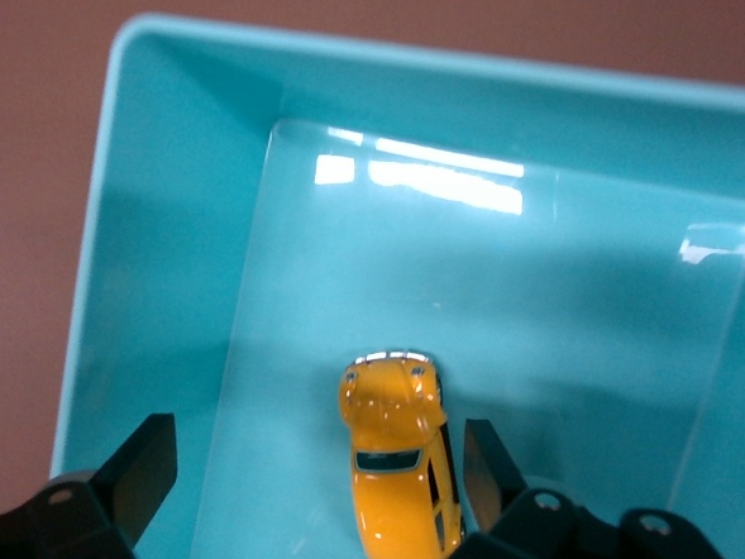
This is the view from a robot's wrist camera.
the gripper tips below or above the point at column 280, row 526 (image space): Above
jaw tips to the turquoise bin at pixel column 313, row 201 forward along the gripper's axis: 9.8 centimeters
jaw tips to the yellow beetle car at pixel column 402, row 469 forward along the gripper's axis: 4.4 centimeters
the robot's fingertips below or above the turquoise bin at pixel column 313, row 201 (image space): Below
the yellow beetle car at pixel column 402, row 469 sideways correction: Right 3.2 centimeters
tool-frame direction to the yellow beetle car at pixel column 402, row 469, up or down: Down
